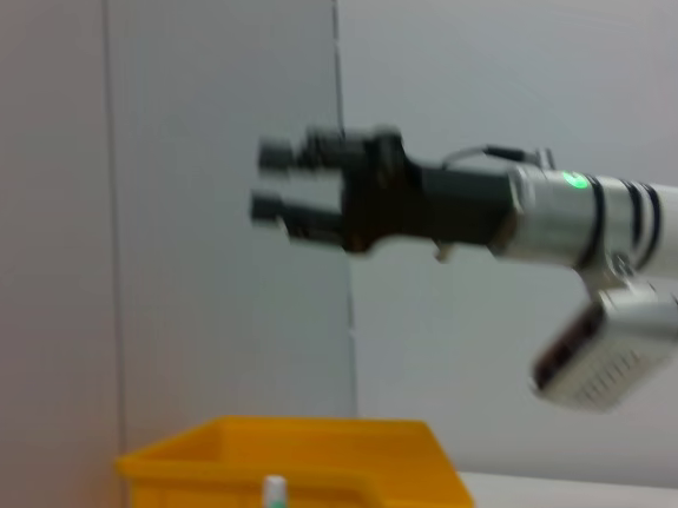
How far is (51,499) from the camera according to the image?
19.16 inches

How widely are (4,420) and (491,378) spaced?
54.1cm

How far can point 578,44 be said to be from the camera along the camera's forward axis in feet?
2.633

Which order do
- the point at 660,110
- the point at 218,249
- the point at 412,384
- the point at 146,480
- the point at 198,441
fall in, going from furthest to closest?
the point at 412,384, the point at 660,110, the point at 218,249, the point at 198,441, the point at 146,480

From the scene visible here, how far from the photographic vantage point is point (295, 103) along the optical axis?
814mm

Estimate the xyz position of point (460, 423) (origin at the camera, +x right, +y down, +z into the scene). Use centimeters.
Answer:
(14.1, 19.8, 84.7)

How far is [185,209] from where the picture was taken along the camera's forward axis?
0.630m

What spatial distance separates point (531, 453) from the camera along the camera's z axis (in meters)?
0.815

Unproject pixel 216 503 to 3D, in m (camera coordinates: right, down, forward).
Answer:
(-0.079, 0.161, 0.465)

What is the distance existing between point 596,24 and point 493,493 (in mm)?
514

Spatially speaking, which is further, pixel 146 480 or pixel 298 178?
pixel 298 178

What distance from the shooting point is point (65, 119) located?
1.695ft

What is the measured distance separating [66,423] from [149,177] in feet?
0.674

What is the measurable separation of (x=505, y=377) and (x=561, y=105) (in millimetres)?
312

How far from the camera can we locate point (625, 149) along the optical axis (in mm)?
782

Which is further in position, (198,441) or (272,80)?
(272,80)

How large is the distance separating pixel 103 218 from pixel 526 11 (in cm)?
54.4

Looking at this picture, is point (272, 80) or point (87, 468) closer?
point (87, 468)

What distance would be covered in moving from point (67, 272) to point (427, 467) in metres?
0.299

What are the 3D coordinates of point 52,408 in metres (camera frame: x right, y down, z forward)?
(-0.196, 0.106, 0.491)

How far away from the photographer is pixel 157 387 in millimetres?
583

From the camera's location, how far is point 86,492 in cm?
51.4

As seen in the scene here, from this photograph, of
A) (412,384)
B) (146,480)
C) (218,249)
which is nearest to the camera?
(146,480)
